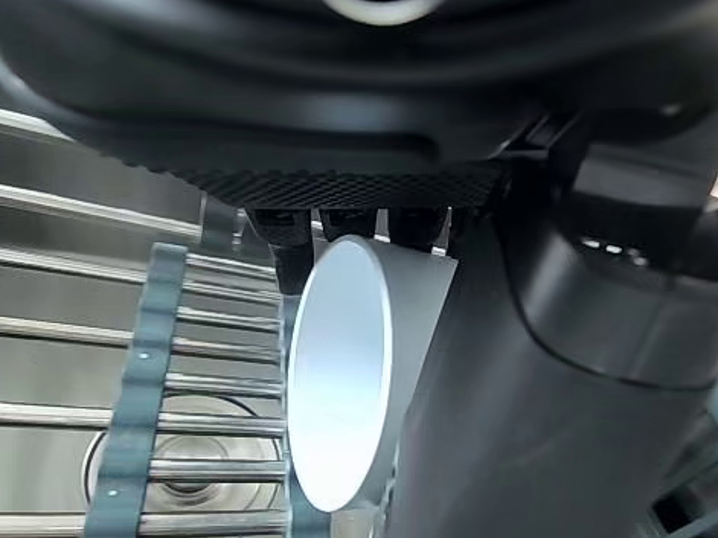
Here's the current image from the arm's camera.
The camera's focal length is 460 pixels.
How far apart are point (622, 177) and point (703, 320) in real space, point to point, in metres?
approx. 0.02 metres
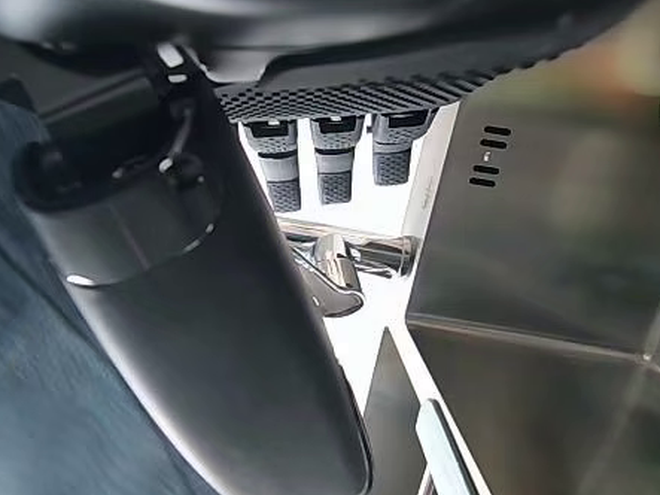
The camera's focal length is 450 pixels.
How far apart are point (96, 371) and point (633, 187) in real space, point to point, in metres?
approx. 0.37 metres
